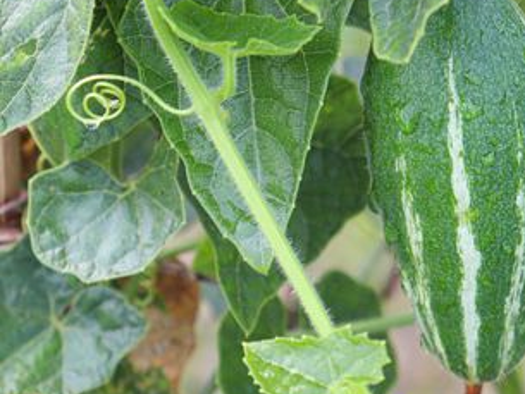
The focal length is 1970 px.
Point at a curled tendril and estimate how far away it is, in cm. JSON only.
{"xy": [111, 98], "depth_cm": 48.7}
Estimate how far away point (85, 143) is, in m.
0.486
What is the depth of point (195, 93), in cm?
44.0
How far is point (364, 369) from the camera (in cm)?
41.2
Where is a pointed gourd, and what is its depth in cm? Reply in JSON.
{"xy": [470, 181], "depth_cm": 44.6}
